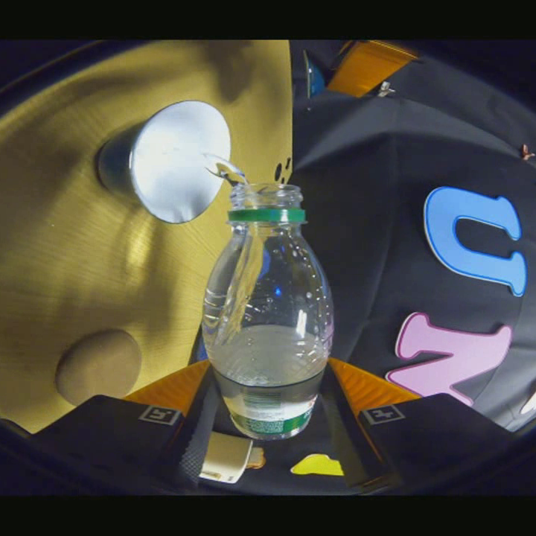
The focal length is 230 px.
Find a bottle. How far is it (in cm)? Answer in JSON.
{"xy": [266, 302], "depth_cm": 9.6}
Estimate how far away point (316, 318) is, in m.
0.10
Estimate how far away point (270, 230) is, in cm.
9.5
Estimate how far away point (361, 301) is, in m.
0.44
